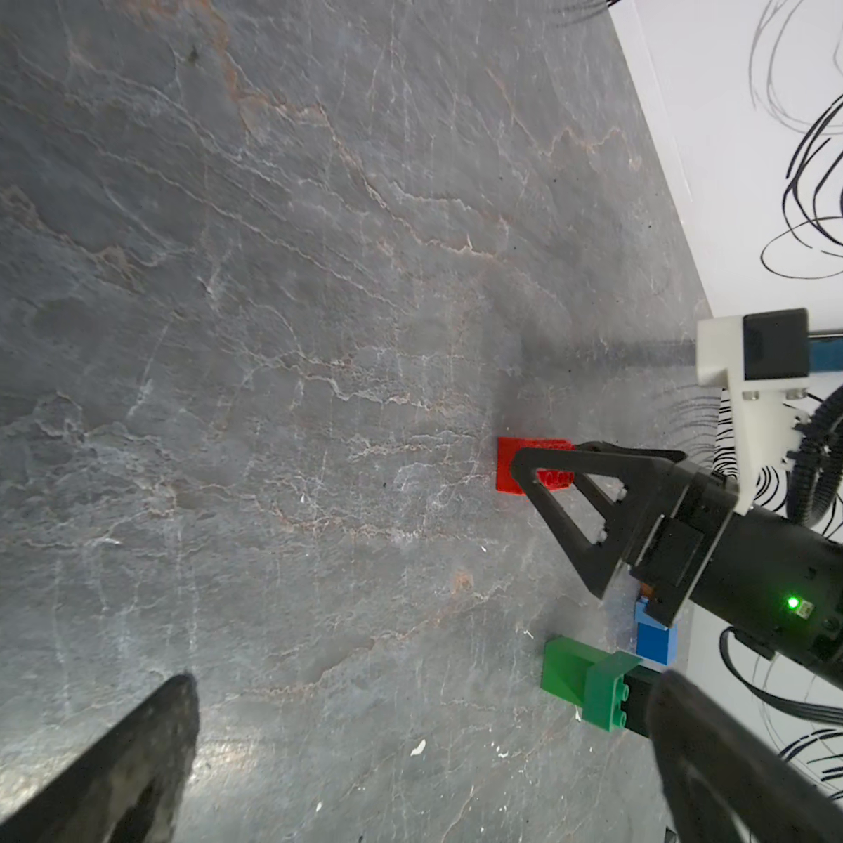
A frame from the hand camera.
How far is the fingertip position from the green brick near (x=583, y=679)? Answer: 288 millimetres
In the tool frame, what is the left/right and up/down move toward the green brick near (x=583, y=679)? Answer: right 115 millimetres; down 211 millimetres
